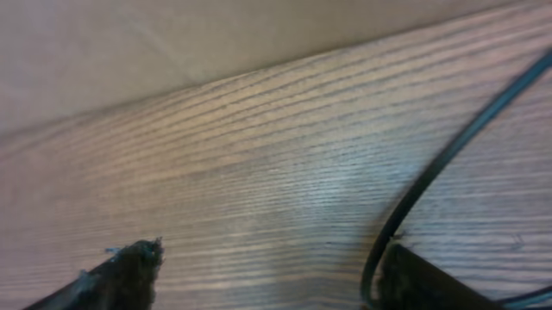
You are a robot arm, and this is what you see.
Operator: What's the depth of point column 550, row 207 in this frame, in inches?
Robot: Point column 550, row 207 lies at roughly 6 in from the camera.
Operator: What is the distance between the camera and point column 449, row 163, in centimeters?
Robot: Point column 449, row 163 appears at a camera distance of 16 cm.
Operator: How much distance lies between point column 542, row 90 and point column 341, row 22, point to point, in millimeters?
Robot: A string stretched from point column 542, row 90 to point column 341, row 22 would measure 121 mm.
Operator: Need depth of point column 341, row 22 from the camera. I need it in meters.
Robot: Point column 341, row 22 sits 0.18 m from the camera.
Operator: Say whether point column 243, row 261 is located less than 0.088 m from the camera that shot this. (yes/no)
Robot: no
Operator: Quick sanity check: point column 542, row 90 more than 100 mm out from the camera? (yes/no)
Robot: yes
